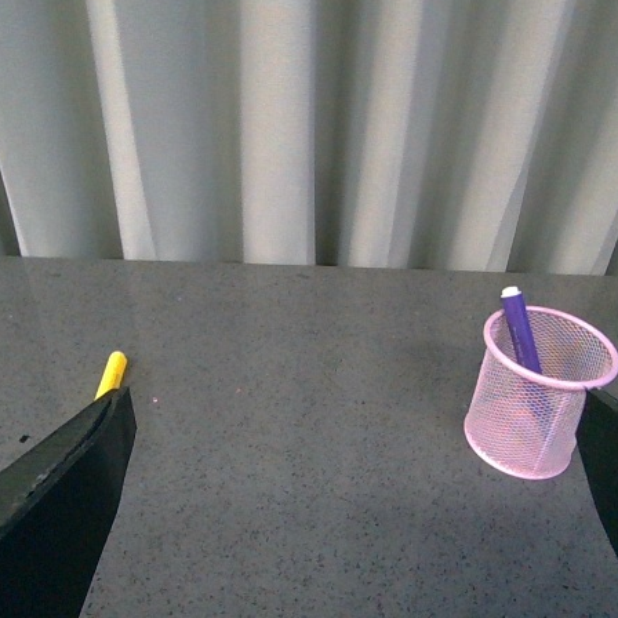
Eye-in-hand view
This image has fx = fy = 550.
Looking at the image, is the purple pen at pixel (513, 301) situated on the gripper's left or right?
Answer:
Right.
Can you tell how far the yellow marker at pixel (115, 369) is from the camera?
Answer:
471 millimeters.
Which way to the yellow marker at pixel (115, 369) from the tool tip, left or right?
Answer:
Left.
Along the approach axis, how far is the purple pen at pixel (513, 301) ahead of the jaws?
Answer:
257 millimeters.
